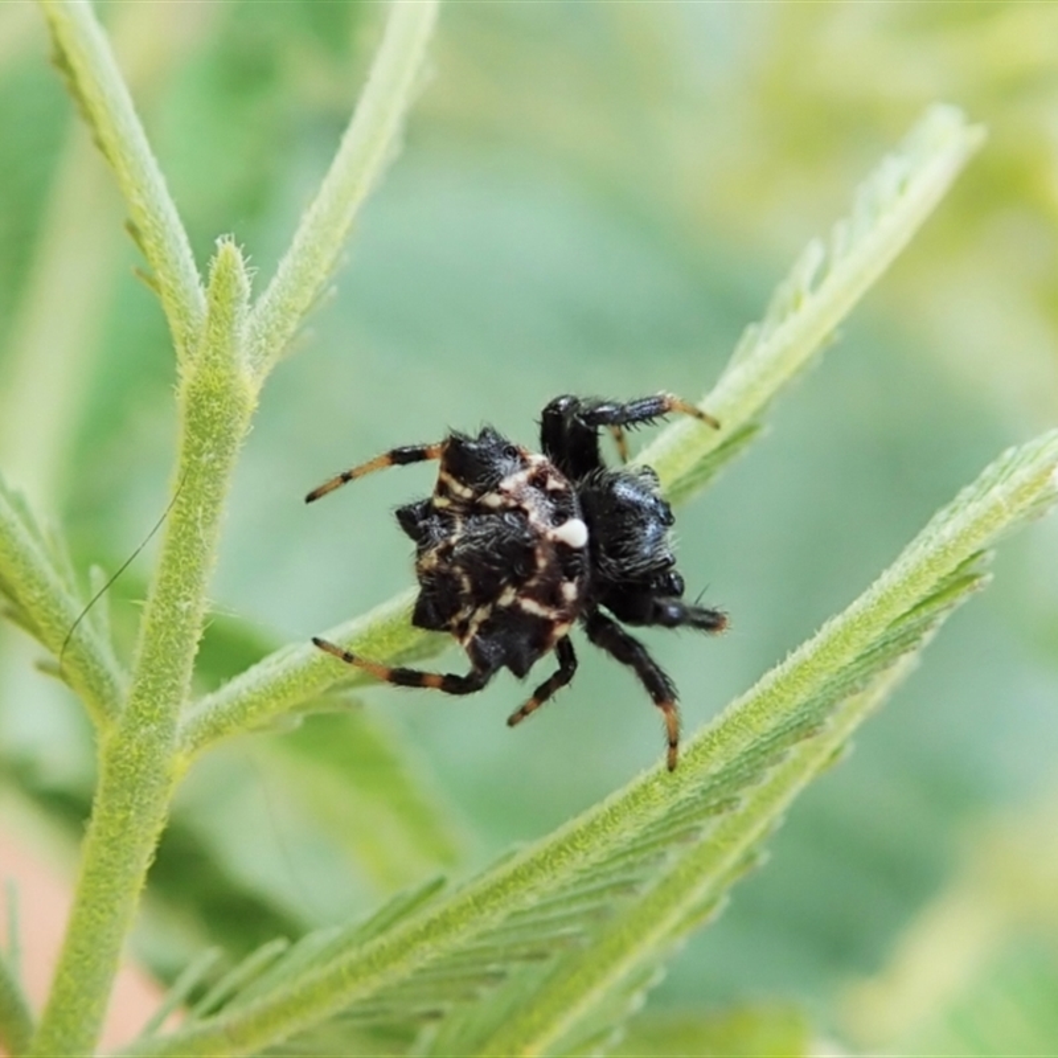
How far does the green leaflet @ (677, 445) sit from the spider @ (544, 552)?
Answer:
9 mm
